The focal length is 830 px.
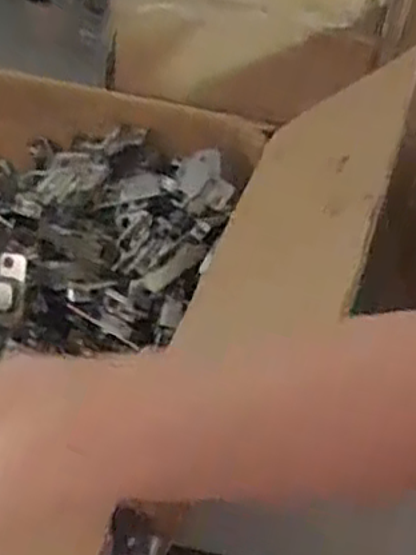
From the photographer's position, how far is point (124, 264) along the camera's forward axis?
0.63 m

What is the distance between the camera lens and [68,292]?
608 millimetres

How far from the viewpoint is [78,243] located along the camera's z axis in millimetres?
628

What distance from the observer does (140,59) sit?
2.747 feet

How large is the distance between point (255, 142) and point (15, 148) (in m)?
0.23

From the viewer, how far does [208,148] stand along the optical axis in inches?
26.30

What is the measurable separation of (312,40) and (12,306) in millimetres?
334

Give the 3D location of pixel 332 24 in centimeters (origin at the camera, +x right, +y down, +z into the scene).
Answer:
(11.3, -22.7, 75.5)

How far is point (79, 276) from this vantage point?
603mm

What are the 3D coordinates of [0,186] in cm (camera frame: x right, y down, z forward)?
(-19.2, -8.4, 77.0)

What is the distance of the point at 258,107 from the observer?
2.552 feet

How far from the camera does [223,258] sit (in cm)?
43.7

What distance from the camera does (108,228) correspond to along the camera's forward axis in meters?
0.64

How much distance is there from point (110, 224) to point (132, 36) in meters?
0.25

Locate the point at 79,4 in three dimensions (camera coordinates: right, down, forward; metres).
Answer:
(-0.172, -0.364, 1.126)

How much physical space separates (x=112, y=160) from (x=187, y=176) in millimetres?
69
